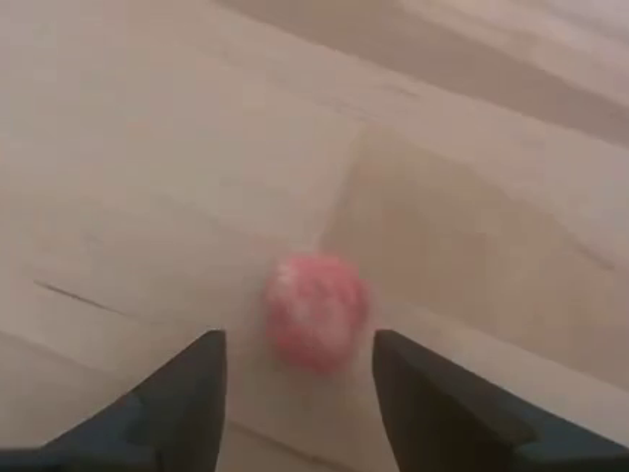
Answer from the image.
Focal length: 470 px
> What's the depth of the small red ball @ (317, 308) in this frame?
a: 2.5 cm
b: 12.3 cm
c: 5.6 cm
b
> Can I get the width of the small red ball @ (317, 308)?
2.8 cm.
